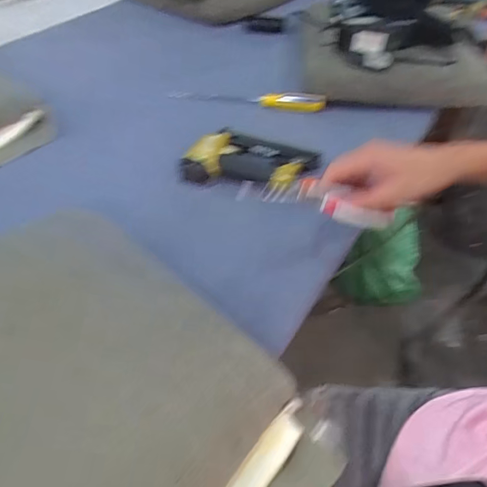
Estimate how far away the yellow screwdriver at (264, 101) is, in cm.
80.8
